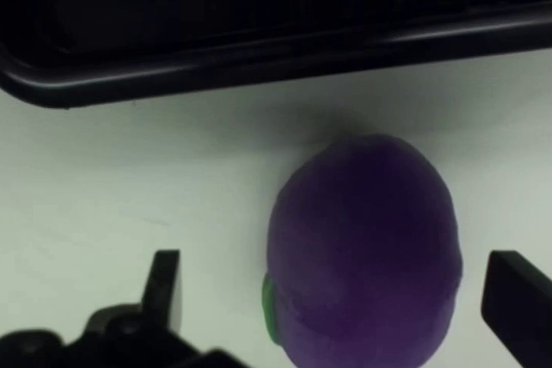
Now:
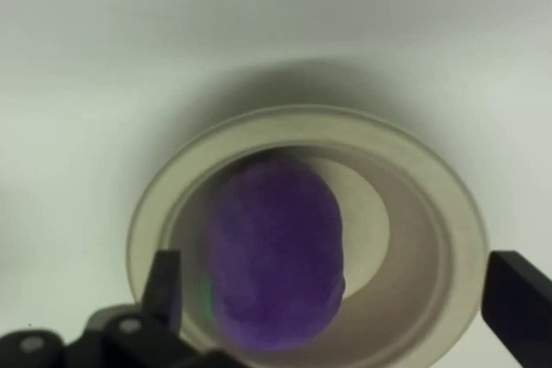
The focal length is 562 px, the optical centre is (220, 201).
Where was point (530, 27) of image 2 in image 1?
out of view
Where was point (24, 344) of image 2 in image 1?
on the gripper
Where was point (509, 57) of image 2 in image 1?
out of view
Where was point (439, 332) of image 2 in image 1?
out of view
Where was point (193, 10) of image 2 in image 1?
out of view
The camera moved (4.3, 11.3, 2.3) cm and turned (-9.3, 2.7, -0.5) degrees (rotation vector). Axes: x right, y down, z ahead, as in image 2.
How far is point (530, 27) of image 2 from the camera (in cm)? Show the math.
In image 1: out of view, so can't triangulate
Depth ≈ 22.3 cm
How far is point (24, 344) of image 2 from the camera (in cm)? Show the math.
In image 1: it moves with the camera, so can't triangulate
Depth ≈ 10.7 cm
